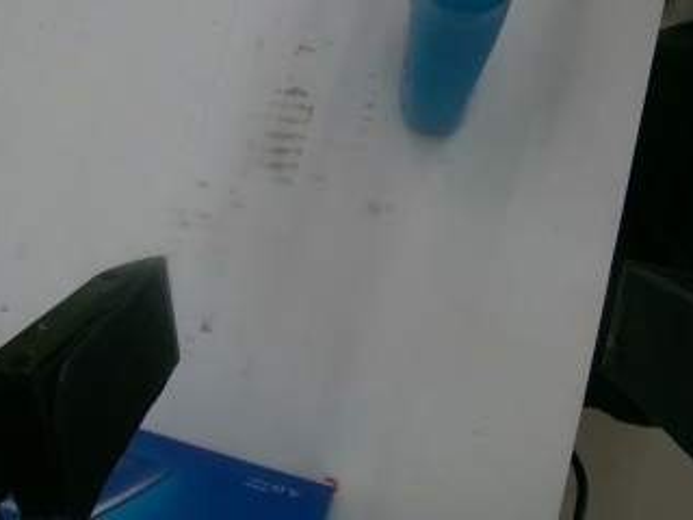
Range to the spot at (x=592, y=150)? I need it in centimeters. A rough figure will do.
Depth: 32 centimeters.
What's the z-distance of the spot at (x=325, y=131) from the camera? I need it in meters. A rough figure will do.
I'd say 0.34 meters.
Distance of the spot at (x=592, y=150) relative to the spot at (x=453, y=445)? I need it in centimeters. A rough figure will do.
About 22 centimeters apart.
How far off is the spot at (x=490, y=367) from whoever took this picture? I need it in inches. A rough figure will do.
About 12 inches from the camera.
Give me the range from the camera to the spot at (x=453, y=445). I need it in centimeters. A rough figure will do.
Approximately 31 centimeters.
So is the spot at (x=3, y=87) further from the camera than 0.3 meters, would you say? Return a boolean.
true
